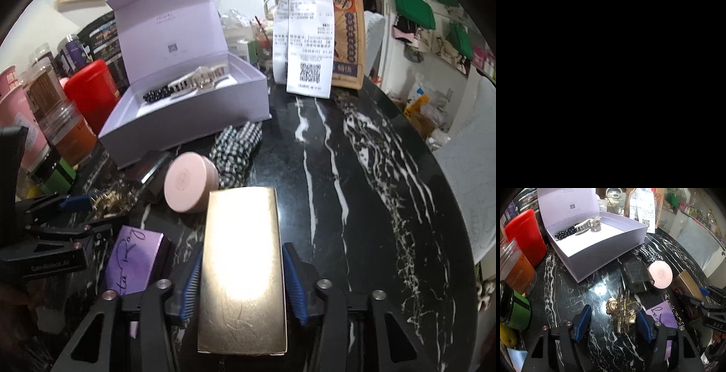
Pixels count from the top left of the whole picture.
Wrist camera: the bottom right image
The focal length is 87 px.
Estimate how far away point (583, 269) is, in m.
0.135
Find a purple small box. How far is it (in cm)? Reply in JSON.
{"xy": [665, 315], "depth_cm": 10.9}
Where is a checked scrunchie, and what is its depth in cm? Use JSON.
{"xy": [649, 254], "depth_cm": 17.2}
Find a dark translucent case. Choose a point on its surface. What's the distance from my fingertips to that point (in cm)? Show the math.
Where the fingertips would meet: at (612, 306), depth ≈ 13.1 cm
Dark translucent case: at (635, 276), depth ≈ 11.8 cm
Ahead = object depth - fingertip depth = 11.8 - 13.1 = -1.3 cm
Right of the fingertips ≈ 3.3 cm
Down from the fingertips ≈ -4.6 cm
Total distance = √(ahead² + right² + down²) = √((-1.3)² + 3.3² + (-4.6)²) = 5.8 cm
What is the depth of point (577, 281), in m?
0.145
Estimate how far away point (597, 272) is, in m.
0.163
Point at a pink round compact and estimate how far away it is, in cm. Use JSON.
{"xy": [661, 276], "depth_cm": 13.3}
